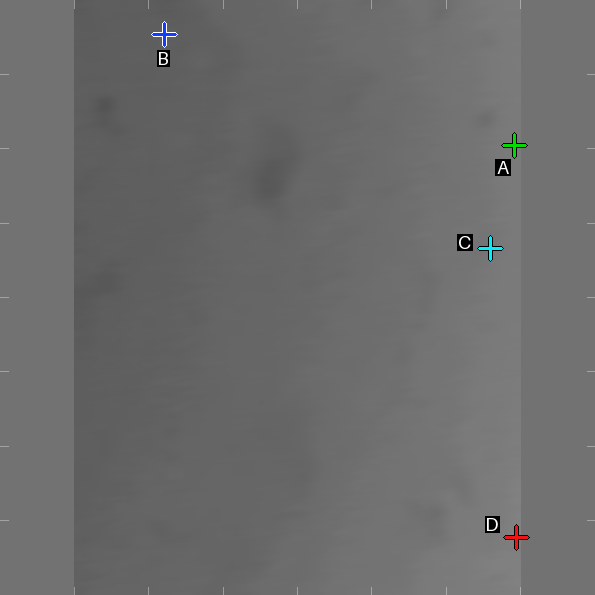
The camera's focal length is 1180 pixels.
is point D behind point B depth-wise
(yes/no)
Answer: Yes.
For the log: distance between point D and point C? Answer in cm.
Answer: 12.0 centimetres.
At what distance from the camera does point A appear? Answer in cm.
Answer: 45.8 centimetres.
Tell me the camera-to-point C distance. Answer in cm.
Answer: 45.3 centimetres.
